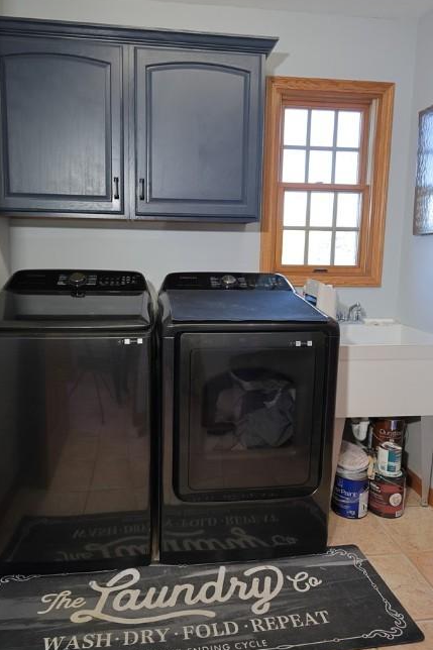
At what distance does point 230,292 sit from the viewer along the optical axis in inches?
92.3

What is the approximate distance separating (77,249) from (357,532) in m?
1.96

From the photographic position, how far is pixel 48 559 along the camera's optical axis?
1.90 meters

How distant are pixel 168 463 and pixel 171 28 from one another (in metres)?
1.98

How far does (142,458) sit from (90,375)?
388 millimetres

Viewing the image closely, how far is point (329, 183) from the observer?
9.11 feet

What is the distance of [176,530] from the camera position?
1.95m

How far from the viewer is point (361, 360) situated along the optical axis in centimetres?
223

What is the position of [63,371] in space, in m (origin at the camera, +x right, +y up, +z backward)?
(-0.57, -0.17, -1.78)

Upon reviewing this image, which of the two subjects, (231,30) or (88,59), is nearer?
(88,59)

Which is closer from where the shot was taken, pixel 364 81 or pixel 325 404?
pixel 325 404

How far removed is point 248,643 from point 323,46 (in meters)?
2.75

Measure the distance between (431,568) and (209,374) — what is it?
1232 mm

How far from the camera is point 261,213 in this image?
2619mm

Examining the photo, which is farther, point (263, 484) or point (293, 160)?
point (293, 160)

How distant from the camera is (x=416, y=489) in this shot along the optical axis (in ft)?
8.58

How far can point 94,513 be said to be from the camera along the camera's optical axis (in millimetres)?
1890

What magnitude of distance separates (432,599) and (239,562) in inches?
29.1

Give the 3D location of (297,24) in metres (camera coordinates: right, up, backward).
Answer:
(0.43, 1.58, -2.52)

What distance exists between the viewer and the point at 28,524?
73.2 inches

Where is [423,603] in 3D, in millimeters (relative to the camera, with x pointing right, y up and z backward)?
(772, -1037, -1838)
